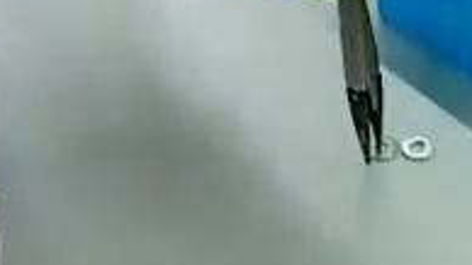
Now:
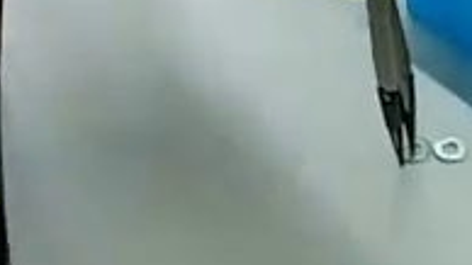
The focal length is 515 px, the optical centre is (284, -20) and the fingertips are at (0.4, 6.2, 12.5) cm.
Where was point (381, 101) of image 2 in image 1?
[349, 101]
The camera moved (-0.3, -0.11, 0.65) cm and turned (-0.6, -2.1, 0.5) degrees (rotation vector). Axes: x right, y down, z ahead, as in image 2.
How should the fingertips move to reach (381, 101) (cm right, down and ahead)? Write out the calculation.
In image 1: (349, 101)
Lens distortion: too large to triangulate
Depth ≈ 18.4 cm
Right of the camera ≈ 3.6 cm
Down from the camera ≈ 4.5 cm
Offset = (right, down, depth) − fingertips = (3.6, 4.5, 18.4) − (0.4, 6.2, 12.5) = (3.2, -1.7, 5.9) cm
Is that point where the fingertips would close? no
